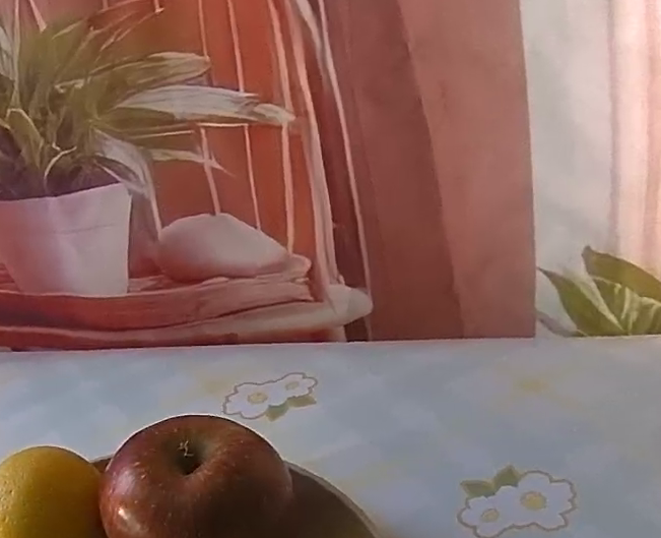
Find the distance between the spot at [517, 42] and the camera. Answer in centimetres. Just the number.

43.3

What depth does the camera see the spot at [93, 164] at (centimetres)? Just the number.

51.3

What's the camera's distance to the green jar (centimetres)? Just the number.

No green jar visible.

